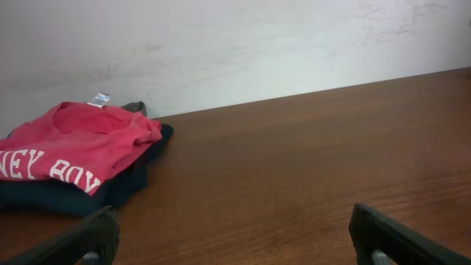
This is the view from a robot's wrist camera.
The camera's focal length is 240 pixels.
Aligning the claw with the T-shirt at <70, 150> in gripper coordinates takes 0.231 m left and 0.095 m down.
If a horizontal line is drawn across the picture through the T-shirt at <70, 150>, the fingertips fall below it.
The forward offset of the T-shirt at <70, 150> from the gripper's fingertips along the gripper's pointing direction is 0.215 m.
